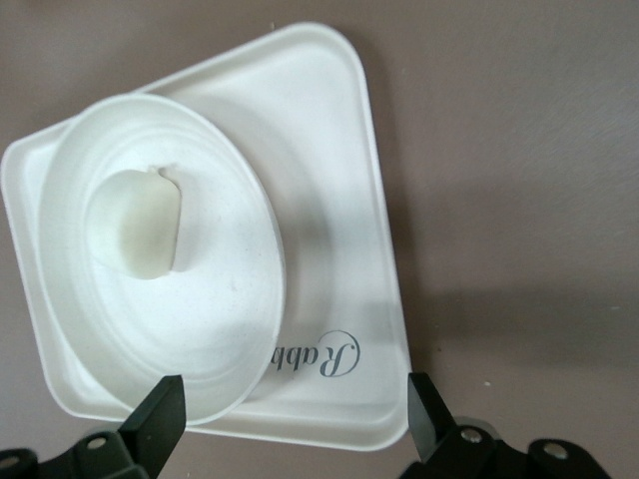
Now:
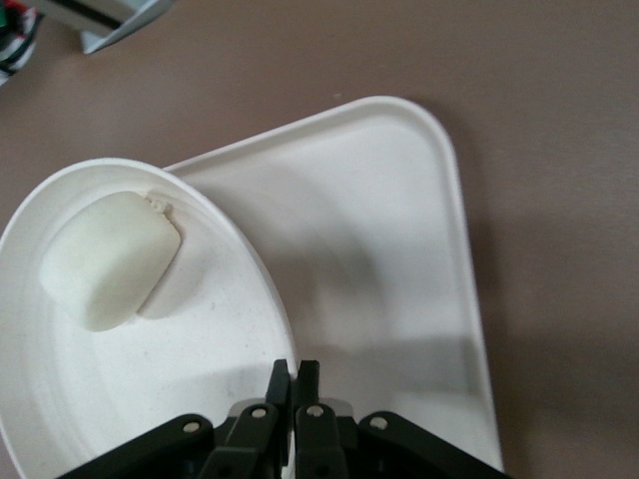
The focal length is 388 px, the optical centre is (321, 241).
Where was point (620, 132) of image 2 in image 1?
[489, 52]
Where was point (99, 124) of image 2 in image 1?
[56, 57]
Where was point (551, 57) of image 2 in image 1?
out of view
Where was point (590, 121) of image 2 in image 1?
[469, 43]
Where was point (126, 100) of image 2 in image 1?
[81, 33]
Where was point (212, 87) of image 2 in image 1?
[163, 19]
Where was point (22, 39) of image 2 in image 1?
out of view
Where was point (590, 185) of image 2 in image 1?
[468, 95]
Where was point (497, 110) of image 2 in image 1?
[402, 35]
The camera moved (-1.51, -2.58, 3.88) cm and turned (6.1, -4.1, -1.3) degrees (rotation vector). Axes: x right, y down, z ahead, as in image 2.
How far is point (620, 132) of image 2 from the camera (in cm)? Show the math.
In image 1: (489, 52)
Lens distortion: small
Corrected for the turn = (489, 52) rotated by (-6.1, 4.1, 1.3) degrees = (518, 99)
Disparity in x = 518 - 620 = -102 px
Pixels from centre = 518 - 321 = 197 px
Depth = (focal length × move right - pixels from centre × move ahead) / disparity = (388 × (-1.51) - 197 × 3.88) / (-102) = (-585.88 - 764.36) / (-102) = -1350.24 / (-102) = 13.2 cm
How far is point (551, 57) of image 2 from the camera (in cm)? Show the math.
In image 1: out of view, so can't triangulate
Depth ≈ 14.1 cm
